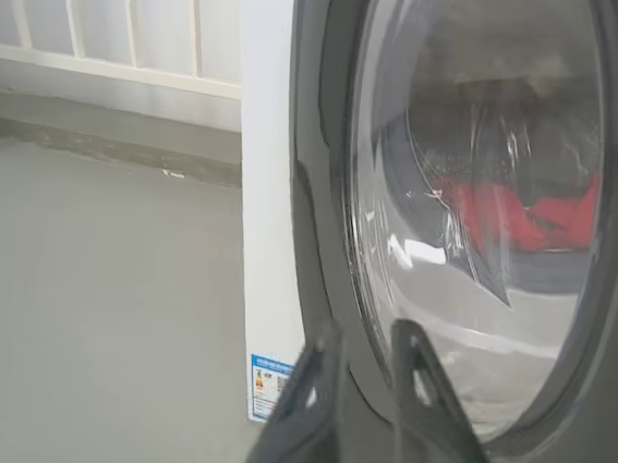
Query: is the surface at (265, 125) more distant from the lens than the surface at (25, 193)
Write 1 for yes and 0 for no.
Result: 0
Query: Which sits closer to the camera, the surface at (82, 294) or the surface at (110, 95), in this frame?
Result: surface at (82, 294)
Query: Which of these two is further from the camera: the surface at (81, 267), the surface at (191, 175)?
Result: surface at (191, 175)
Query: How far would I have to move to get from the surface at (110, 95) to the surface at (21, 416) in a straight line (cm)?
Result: 122.7
